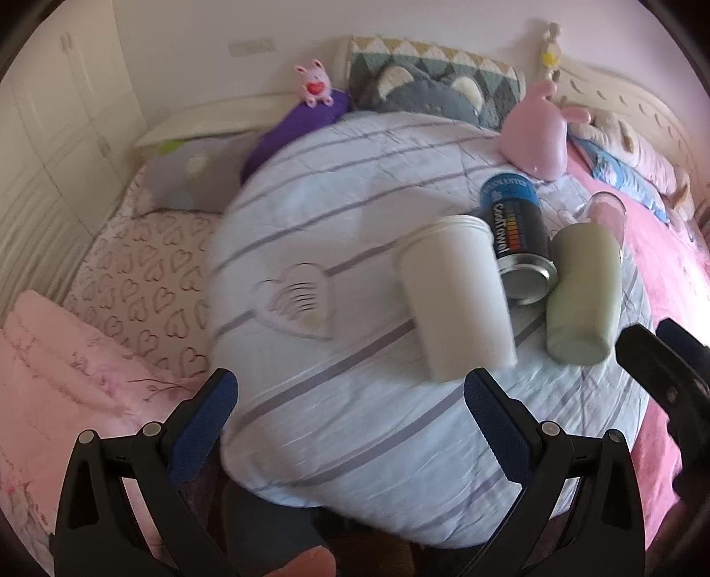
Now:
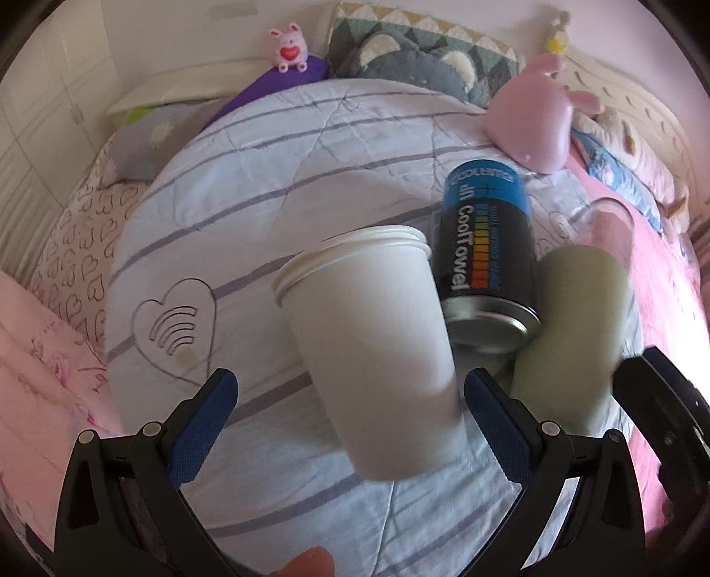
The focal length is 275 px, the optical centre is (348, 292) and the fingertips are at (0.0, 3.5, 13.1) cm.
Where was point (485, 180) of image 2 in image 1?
[508, 187]
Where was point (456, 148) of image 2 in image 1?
[480, 167]
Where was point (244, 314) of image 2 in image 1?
[354, 285]
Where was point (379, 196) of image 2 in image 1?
[434, 205]
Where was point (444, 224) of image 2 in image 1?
[485, 218]
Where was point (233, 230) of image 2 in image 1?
[329, 230]
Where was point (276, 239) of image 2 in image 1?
[366, 236]
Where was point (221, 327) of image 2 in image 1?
[337, 296]
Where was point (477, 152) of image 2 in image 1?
[496, 169]
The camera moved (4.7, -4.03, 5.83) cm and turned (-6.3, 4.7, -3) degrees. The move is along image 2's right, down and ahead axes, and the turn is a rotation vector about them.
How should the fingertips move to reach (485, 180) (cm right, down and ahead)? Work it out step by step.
In image 1: (508, 187)
Lens distortion: too large to triangulate
Depth ≈ 14.1 cm
Right of the camera ≈ 8.3 cm
Down from the camera ≈ -6.7 cm
From the fingertips = (right, down, depth) − fingertips = (8.3, -6.7, 14.1) − (0.0, 3.5, 13.1) = (8.3, -10.2, 1.0) cm
Between the fingers? no
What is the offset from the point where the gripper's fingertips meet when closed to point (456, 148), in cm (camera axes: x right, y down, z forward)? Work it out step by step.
In image 1: (480, 167)
Lens distortion: too large to triangulate
Depth ≈ 24.1 cm
Right of the camera ≈ 11.2 cm
Down from the camera ≈ -14.9 cm
From the fingertips = (right, down, depth) − fingertips = (11.2, -14.9, 24.1) − (0.0, 3.5, 13.1) = (11.2, -18.4, 11.0) cm
Between the fingers? no
